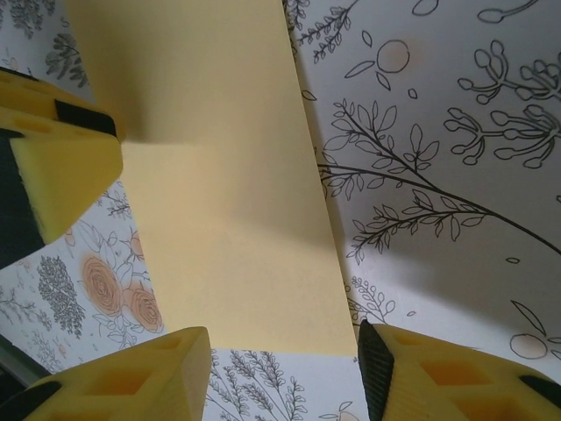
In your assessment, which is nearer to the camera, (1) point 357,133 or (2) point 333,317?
(1) point 357,133

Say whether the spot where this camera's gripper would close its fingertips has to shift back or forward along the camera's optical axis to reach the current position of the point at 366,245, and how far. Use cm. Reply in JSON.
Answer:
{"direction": "forward", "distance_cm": 2.0}

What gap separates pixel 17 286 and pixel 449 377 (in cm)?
32.9

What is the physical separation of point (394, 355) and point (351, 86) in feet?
0.246

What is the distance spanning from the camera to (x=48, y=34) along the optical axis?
175 millimetres

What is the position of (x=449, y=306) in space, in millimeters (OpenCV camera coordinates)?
(51, 29, 104)

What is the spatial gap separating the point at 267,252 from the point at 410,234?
0.055 metres

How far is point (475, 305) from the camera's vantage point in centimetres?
10.0

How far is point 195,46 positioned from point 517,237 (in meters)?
0.125

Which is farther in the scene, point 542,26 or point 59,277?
point 59,277

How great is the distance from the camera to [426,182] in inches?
3.89

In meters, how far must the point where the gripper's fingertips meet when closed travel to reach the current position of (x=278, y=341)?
0.054

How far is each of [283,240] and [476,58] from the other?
0.083 metres

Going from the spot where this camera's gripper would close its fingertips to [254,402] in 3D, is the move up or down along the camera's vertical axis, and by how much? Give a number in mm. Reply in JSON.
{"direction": "down", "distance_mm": 55}

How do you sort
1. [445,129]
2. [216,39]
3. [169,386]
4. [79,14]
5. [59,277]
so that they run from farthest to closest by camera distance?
1. [59,277]
2. [79,14]
3. [216,39]
4. [445,129]
5. [169,386]

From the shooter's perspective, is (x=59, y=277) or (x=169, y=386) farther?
(x=59, y=277)

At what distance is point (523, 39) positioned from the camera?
80mm

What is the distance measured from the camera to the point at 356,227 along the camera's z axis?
11.3 cm

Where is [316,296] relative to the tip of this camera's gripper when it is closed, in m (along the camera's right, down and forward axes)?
(0.011, -0.003, 0.035)

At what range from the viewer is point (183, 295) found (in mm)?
168

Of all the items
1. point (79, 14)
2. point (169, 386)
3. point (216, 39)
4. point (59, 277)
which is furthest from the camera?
point (59, 277)

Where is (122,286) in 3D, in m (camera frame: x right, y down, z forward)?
(-0.093, 0.044, 0.196)

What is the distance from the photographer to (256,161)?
0.128 m

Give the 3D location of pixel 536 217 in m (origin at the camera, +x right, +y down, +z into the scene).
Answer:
(0.065, 0.002, 0.087)

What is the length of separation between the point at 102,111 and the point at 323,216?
0.103 meters

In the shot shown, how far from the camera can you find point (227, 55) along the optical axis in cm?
12.3

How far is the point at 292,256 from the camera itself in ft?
0.425
